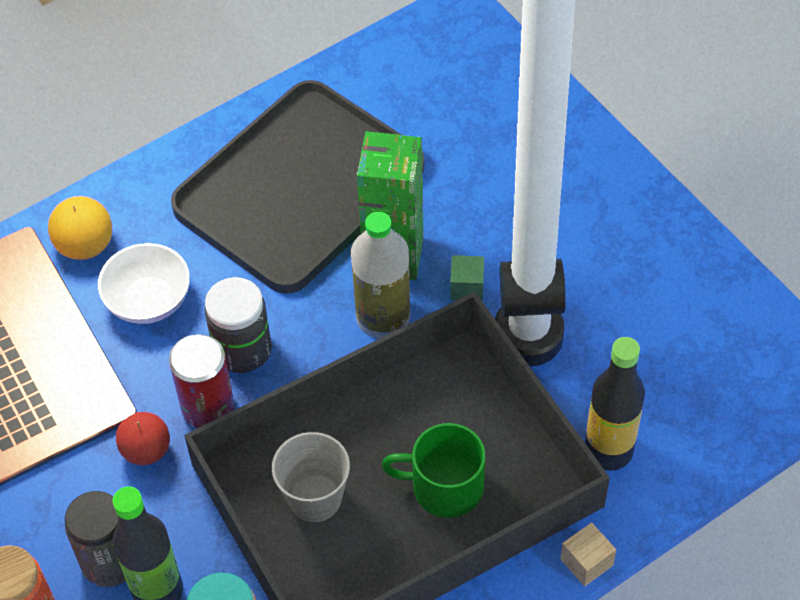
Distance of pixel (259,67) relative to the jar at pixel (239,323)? 4.5 ft
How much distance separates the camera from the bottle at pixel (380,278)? 6.7 ft
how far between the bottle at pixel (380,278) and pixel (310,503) 0.9 ft
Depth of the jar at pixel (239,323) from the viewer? 6.7 ft
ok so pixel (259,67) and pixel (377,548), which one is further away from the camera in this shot pixel (259,67)
